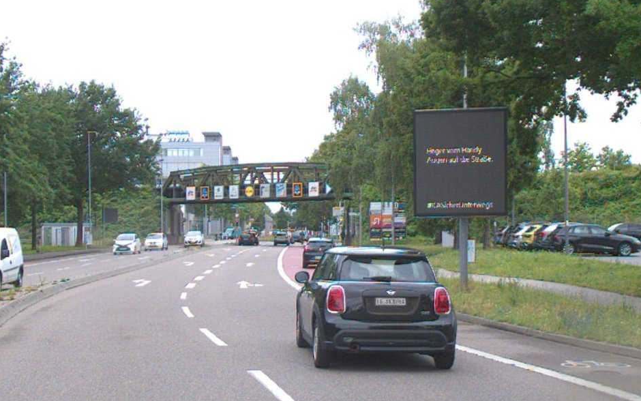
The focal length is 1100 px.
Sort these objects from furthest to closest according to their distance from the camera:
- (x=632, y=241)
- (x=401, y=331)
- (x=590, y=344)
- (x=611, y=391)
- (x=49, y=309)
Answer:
(x=632, y=241) > (x=49, y=309) > (x=590, y=344) > (x=401, y=331) > (x=611, y=391)

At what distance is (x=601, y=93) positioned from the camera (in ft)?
87.9

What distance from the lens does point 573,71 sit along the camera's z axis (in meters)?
26.9

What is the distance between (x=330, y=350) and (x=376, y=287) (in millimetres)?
861

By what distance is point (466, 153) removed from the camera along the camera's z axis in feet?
95.6

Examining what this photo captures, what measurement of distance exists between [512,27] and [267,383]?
12.9 m

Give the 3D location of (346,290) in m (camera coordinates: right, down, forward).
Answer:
(0.30, 0.97, 12.42)

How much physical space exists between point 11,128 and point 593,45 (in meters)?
52.4

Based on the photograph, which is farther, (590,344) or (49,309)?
(49,309)

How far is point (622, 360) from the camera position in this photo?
14.5 m

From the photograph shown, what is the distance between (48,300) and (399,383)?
16.3 m

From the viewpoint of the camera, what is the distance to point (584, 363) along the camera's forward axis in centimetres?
1418

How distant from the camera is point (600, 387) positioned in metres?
11.8

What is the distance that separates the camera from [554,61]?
29006 mm

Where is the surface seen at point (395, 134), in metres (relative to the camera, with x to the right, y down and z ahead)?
(4.25, -3.56, 62.86)

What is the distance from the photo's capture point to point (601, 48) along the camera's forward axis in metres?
23.4

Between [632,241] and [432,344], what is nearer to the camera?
[432,344]

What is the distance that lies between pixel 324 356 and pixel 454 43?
16105 millimetres

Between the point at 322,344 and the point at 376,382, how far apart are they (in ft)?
4.07

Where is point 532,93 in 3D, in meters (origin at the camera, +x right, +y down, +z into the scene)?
(5.78, -2.78, 30.28)

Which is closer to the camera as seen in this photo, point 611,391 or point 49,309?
point 611,391

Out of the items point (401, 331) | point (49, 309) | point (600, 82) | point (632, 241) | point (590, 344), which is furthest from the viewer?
point (632, 241)

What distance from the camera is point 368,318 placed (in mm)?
12311
